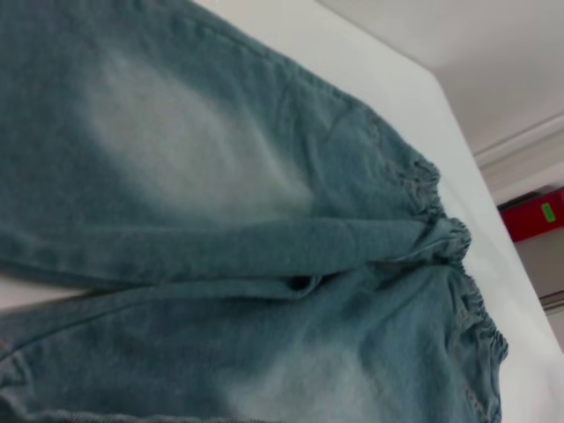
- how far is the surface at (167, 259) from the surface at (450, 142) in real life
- 57 centimeters.
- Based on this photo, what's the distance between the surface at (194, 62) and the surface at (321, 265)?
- 15 centimeters.
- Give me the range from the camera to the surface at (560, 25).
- 77 centimeters.
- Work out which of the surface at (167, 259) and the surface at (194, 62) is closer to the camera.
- The surface at (167, 259).
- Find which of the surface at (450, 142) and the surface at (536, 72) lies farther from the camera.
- The surface at (536, 72).
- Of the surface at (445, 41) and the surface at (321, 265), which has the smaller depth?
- The surface at (321, 265).
